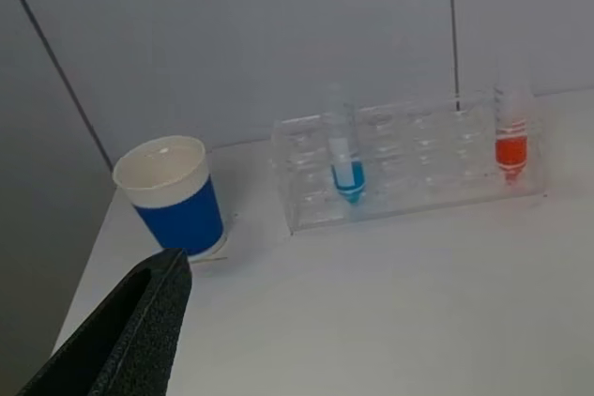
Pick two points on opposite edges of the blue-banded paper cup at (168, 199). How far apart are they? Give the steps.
Real span ≈ 6.4 cm
Opposite edges: (135, 208), (213, 189)
Span in the image = √((213 - 135)² + (208 - 189)²) = 80 px
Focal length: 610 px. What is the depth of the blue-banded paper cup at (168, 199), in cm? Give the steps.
Depth = focal length · real span / span in the image = 610 · 6.4 / 80 = 48.8 cm
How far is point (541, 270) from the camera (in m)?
0.475
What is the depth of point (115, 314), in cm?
9.8
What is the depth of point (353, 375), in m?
0.432
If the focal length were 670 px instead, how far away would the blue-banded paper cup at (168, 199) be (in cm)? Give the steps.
Depth = focal length · real span / span in the image = 670 · 6.4 / 80 = 53.6 cm
